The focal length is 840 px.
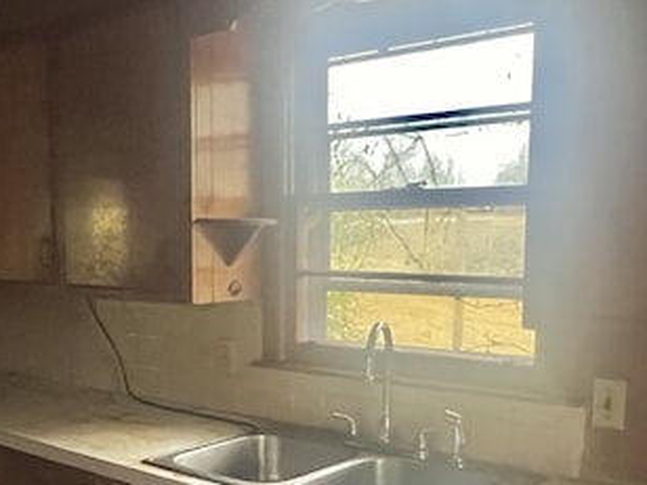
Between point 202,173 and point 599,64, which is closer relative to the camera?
point 599,64

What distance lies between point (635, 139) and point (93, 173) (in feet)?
4.95

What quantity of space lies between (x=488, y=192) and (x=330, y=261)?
21.5 inches

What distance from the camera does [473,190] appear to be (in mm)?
2185

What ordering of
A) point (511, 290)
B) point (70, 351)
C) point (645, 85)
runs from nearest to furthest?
1. point (645, 85)
2. point (511, 290)
3. point (70, 351)

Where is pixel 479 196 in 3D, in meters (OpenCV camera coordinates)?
(0.37, -0.11, 2.17)

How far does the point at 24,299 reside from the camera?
323 cm

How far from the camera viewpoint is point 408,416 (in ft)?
7.25

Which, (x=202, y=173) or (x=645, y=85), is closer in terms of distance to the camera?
(x=645, y=85)

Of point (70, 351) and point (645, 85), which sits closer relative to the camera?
point (645, 85)

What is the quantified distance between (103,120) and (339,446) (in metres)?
1.19

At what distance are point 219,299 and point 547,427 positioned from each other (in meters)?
0.95

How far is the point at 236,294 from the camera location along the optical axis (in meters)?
2.46

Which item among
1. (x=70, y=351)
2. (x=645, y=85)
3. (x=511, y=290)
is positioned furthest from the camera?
(x=70, y=351)

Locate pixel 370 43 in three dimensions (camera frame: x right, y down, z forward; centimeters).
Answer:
(12, -53, 237)

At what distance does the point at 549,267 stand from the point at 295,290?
812mm

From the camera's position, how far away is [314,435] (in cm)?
234

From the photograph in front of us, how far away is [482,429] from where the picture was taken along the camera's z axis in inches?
82.6

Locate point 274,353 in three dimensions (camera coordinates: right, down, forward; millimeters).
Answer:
(-149, 335, 2513)

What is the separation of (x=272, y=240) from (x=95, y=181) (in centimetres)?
58

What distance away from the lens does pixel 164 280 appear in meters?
2.39

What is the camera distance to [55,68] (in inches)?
104

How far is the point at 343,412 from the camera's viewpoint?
2338mm
